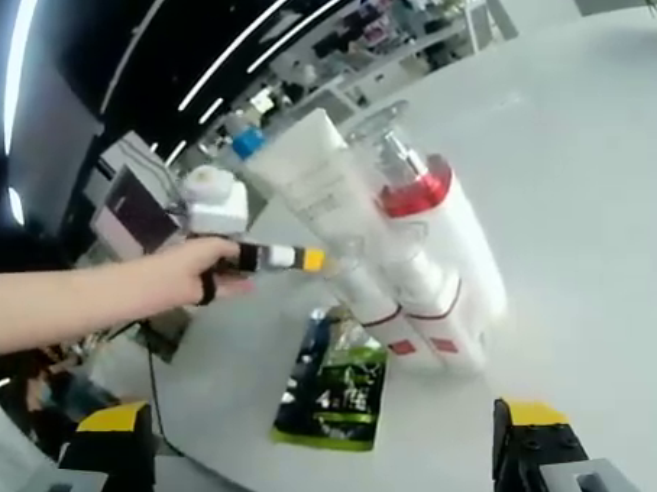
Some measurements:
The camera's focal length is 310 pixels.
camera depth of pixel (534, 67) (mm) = 474
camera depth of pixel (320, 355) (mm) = 296
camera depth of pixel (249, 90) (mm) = 4223
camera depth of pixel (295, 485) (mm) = 195
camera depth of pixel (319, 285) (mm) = 405
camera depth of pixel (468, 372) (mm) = 180
